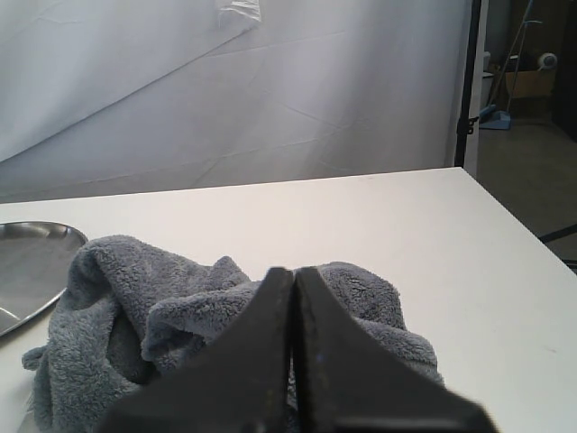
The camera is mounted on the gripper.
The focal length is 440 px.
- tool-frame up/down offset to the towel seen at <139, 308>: Down by 2.5in.
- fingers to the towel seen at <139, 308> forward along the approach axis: 4.0in.
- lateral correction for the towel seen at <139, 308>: Left.
